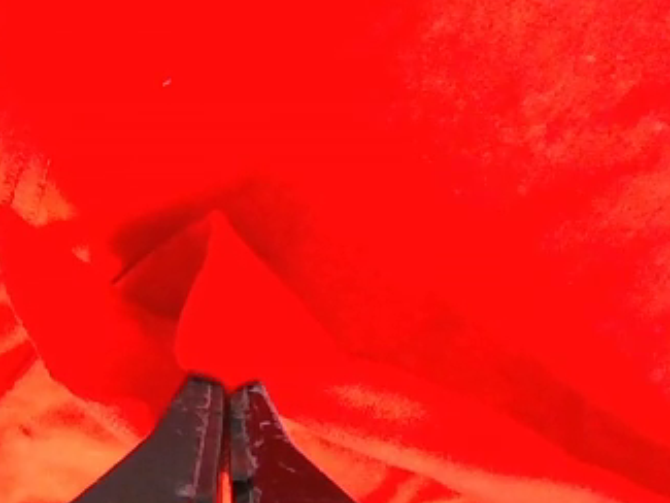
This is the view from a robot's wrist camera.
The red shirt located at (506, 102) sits 206 mm from the camera.
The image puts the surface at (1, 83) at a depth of 192 mm.
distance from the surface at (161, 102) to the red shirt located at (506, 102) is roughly 85 mm
